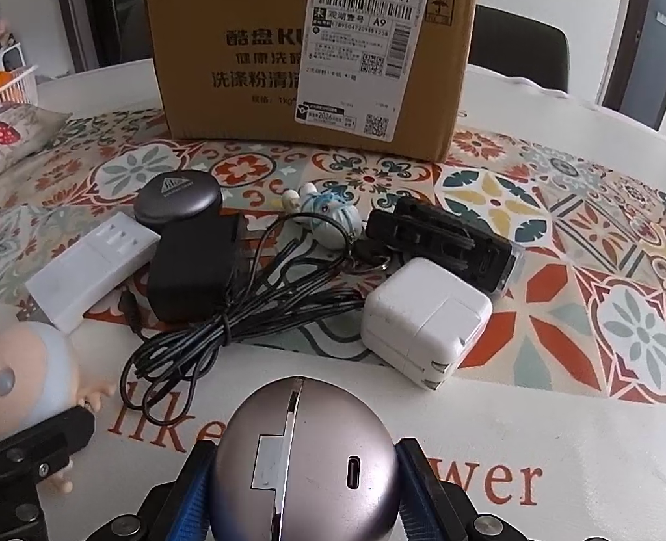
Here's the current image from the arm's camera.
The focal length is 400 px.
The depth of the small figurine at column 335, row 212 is eight inches.
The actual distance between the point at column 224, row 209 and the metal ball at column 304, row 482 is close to eight inches.
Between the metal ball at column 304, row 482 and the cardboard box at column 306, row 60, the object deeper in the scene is the cardboard box.
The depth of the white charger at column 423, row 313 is six inches.
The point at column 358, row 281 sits eight inches from the camera.
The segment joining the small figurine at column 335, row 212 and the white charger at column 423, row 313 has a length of three inches.
